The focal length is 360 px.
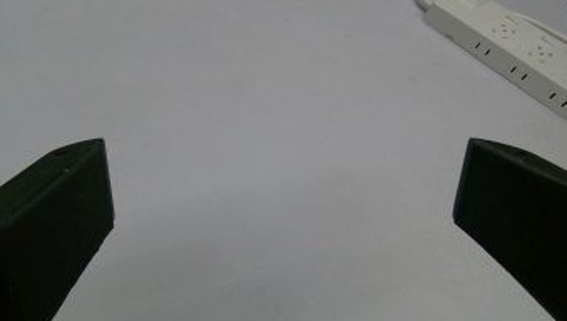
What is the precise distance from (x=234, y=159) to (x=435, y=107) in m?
0.200

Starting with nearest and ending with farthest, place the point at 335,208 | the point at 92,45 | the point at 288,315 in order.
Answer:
1. the point at 288,315
2. the point at 335,208
3. the point at 92,45

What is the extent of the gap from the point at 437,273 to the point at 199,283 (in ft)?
0.493

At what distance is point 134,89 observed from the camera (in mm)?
272

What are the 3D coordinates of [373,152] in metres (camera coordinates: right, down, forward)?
(0.070, -0.006, 0.290)

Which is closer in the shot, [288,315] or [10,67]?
[288,315]

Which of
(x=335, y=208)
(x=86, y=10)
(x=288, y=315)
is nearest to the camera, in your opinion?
(x=288, y=315)

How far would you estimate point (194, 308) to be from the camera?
193 millimetres

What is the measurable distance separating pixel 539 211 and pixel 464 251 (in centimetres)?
19.8

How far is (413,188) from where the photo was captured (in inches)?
10.98

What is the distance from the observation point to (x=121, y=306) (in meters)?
0.184

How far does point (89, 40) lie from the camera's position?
0.290 meters

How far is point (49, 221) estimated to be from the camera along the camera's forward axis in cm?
6.5

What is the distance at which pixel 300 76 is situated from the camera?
1.066ft

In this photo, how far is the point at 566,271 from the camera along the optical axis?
7.4 centimetres

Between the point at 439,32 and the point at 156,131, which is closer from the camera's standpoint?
the point at 156,131

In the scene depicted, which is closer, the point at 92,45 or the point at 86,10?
the point at 92,45

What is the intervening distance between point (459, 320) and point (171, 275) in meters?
0.172

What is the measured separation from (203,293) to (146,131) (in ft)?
0.395

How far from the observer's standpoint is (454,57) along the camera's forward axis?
1.317 feet

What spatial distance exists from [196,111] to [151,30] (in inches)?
4.10

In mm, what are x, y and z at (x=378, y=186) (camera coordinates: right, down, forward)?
(69, 19, 272)

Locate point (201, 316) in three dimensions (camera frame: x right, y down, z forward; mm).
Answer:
(-44, 83, 191)
